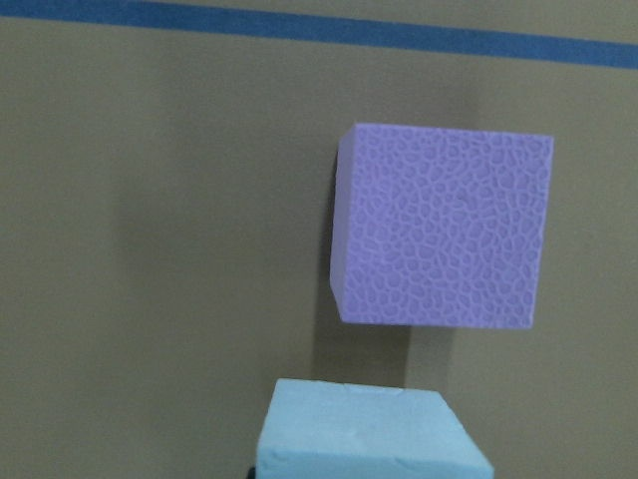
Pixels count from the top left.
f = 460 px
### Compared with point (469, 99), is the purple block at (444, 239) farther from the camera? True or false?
false

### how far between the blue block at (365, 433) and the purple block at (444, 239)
61 millimetres

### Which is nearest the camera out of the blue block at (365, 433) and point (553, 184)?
the blue block at (365, 433)

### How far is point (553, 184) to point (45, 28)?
220 millimetres

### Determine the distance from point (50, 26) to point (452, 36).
162 millimetres

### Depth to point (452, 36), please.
190 millimetres

